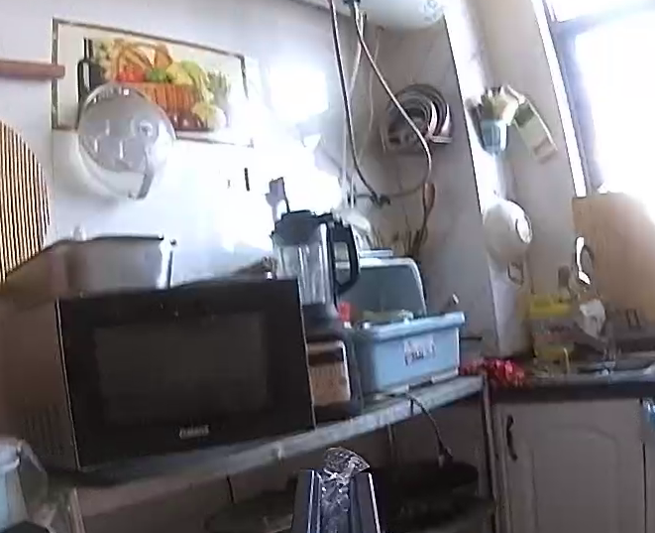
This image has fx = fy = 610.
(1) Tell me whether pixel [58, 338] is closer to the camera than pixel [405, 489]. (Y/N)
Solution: Y
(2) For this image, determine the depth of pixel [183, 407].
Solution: 0.88 m
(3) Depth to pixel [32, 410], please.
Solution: 0.93 m
